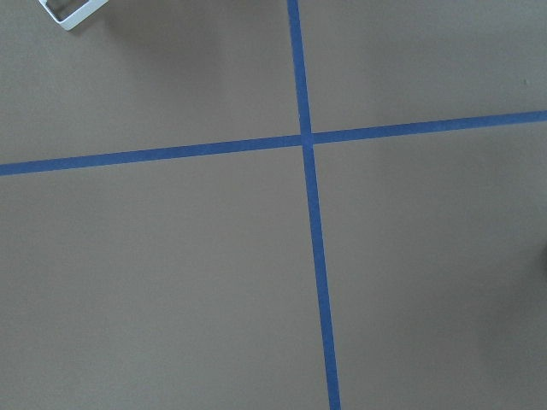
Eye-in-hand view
[request] what is distance of pixel 9,41 to the camera
[reply] 0.358 meters
[request] Give me the range from the camera to pixel 544,365.
[reply] 0.365 meters
[request] Report the depth value at pixel 420,168.
[reply] 0.363 meters
[request] camera to pixel 437,232 distance pls
[reply] 0.364 meters
